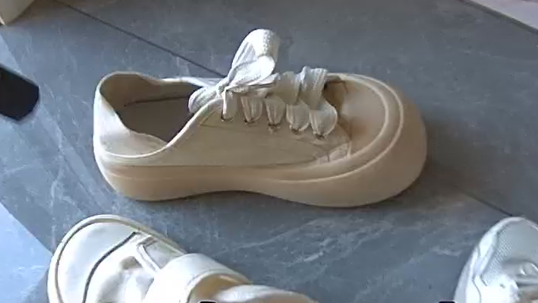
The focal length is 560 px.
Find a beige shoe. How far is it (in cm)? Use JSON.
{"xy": [315, 137], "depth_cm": 35.8}
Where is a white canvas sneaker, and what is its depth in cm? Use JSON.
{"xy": [517, 282], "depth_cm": 29.4}
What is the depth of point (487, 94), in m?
0.443
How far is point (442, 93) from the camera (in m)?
0.446
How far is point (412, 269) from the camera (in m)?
0.372
